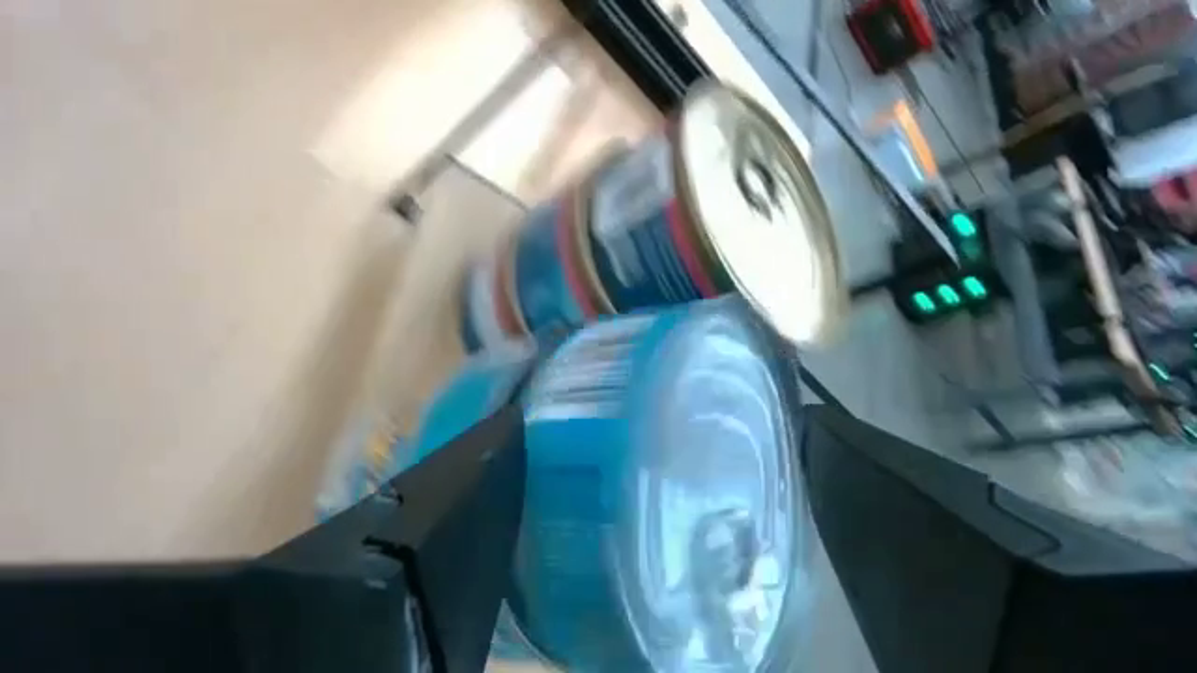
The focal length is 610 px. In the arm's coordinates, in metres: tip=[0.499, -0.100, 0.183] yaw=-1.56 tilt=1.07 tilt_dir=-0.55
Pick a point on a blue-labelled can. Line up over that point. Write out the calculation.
Blue-labelled can: at (659, 475)
Going straight down, the gripper lands at: (652, 440)
Gap right in the image ≈ 0.000 m
Gap up in the image ≈ -0.006 m
Image right, in the arm's axes = (cos(yaw), sin(yaw)) = (cos(-1.56), sin(-1.56)) = (0.011, -1.000)
Image up, in the arm's axes = (-sin(yaw), cos(yaw)) = (1.000, 0.011)
Move = gap right × image right + gap up × image up = 0.000 × (0.011, -1.000) + (-0.006) × (1.000, 0.011) = (-0.006, 0.000) m
Goal = tip + move = (0.499, -0.100) + (-0.006, 0.000) = (0.493, -0.100) m
Distance to move = √((-0.006)² + 0.000²) = 0.006 m
Lined up before moving (within 0.02 m)? 0.006 < 0.02, so yes
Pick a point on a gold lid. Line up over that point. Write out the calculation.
Gold lid: at (752, 212)
Going straight down, the gripper lands at: (652, 440)
Gap right in the image ≈ 0.059 m
Gap up in the image ≈ 0.087 m
Image right, in the arm's axes = (cos(yaw), sin(yaw)) = (cos(-1.56), sin(-1.56)) = (0.011, -1.000)
Image up, in the arm's axes = (-sin(yaw), cos(yaw)) = (1.000, 0.011)
Move = gap right × image right + gap up × image up = 0.059 × (0.011, -1.000) + 0.087 × (1.000, 0.011) = (0.088, -0.058) m
Goal = tip + move = (0.499, -0.100) + (0.088, -0.058) = (0.587, -0.158) m
Distance to move = √(0.088² + (-0.058)²) = 0.105 m
Lined up before moving (within 0.02 m)? 0.105 ≥ 0.02, so no
